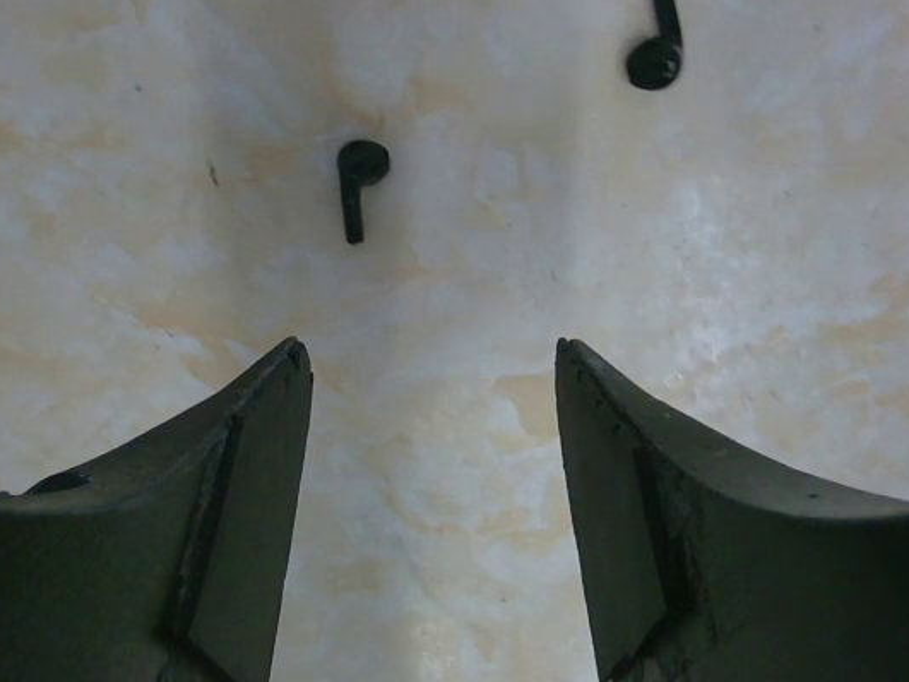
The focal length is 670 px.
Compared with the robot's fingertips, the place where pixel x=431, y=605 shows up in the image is lower.
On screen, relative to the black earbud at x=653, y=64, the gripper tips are lower.
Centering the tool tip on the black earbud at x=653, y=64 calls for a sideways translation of 0.07 meters right.
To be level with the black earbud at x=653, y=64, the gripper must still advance 0.10 meters.
